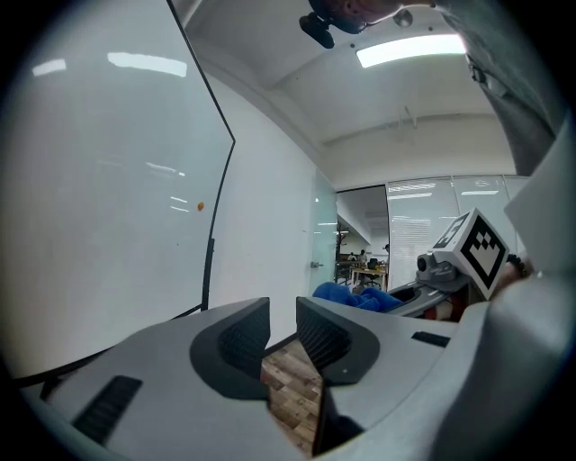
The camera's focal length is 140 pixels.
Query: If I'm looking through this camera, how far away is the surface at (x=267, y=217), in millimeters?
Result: 1232 mm
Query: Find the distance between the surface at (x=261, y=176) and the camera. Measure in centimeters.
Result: 117.5 cm
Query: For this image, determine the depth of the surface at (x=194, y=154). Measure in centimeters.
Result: 42.6 cm
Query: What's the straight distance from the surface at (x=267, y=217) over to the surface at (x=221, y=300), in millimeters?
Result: 783 mm
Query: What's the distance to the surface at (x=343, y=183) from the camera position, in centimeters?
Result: 242.7 cm
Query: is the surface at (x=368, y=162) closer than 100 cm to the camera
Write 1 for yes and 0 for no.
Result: 0
